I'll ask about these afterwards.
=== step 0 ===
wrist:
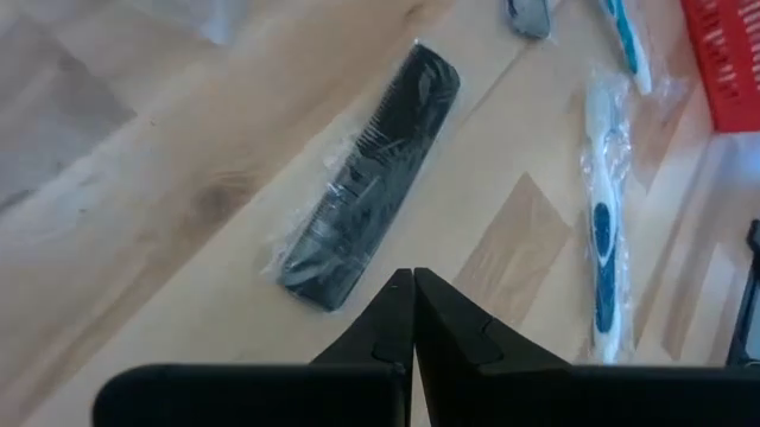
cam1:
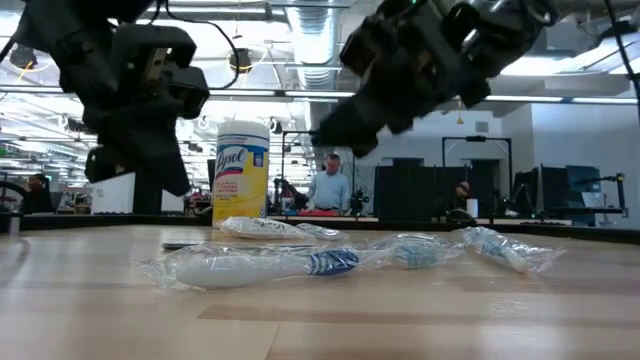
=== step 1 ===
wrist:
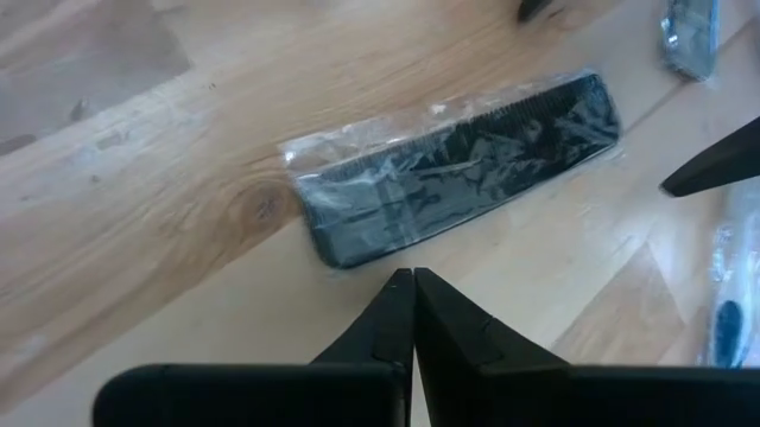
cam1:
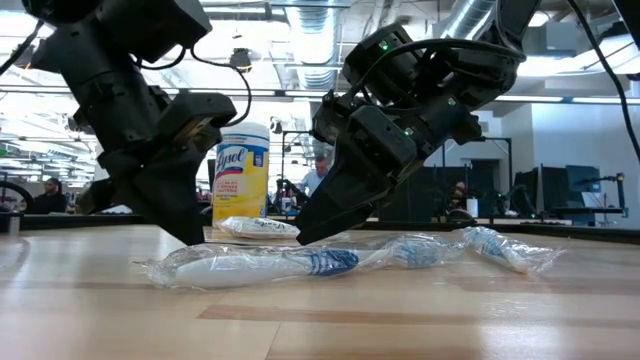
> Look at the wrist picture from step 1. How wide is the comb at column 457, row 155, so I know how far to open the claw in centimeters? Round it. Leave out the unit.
4
